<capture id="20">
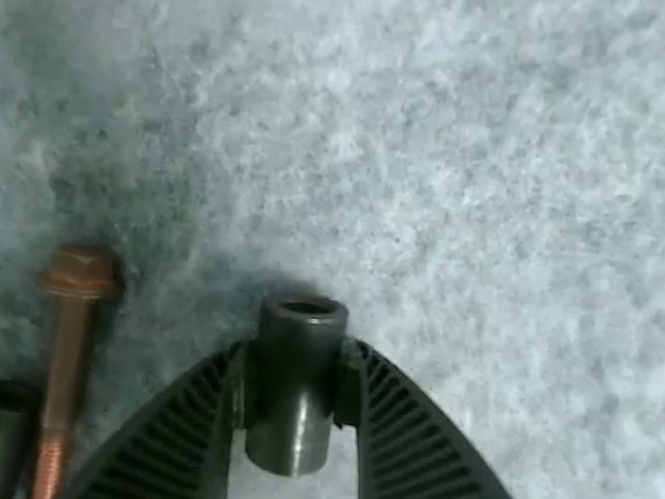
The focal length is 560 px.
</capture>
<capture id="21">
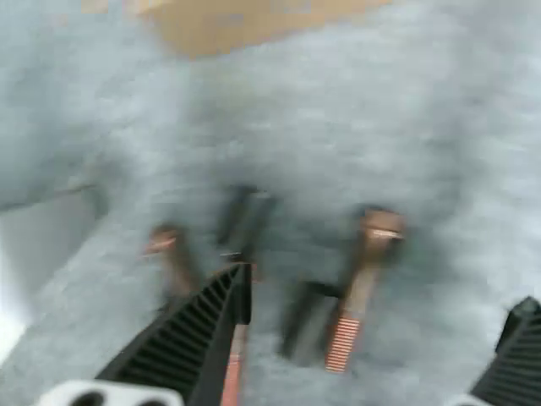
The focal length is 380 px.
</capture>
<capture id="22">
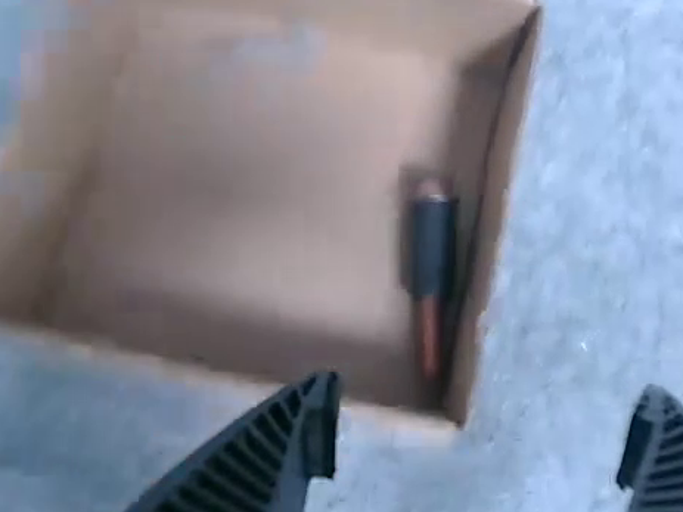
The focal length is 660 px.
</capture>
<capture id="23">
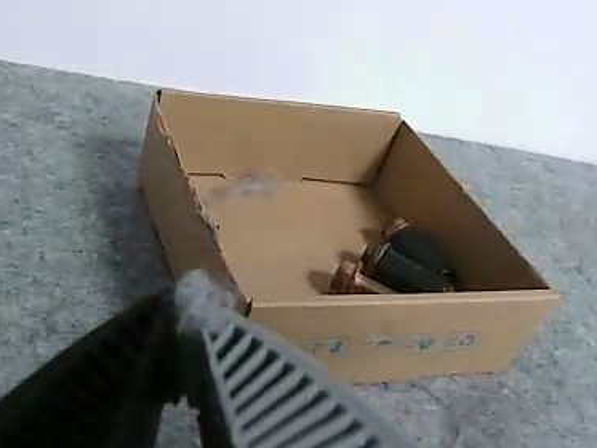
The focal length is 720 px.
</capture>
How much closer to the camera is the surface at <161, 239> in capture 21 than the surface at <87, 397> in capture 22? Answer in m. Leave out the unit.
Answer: 0.038
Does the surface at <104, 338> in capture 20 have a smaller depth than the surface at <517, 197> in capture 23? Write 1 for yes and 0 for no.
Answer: 1
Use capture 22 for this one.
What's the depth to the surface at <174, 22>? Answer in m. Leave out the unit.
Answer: 0.267
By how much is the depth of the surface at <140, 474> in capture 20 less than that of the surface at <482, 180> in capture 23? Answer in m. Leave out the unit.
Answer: 0.418
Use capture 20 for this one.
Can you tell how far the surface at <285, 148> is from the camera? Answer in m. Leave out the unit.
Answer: 0.135
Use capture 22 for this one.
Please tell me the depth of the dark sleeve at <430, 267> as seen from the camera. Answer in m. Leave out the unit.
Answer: 0.229
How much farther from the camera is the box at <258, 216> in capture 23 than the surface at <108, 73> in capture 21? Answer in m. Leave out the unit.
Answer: 0.131
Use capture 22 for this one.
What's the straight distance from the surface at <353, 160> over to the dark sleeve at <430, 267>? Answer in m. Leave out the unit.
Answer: 0.054
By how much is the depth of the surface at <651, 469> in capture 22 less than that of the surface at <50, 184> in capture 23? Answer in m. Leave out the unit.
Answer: 0.250
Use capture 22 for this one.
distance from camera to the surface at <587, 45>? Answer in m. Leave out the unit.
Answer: 0.260
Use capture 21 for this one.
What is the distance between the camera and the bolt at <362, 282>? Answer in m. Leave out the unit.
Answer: 0.162
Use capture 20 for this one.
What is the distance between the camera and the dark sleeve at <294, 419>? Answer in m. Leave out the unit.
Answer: 0.116
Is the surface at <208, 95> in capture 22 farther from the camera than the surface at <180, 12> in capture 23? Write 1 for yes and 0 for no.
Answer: 0
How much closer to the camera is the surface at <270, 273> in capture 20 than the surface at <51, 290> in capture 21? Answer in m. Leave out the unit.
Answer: 0.107
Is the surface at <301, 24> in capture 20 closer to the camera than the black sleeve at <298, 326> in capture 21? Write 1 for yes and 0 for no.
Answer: 1
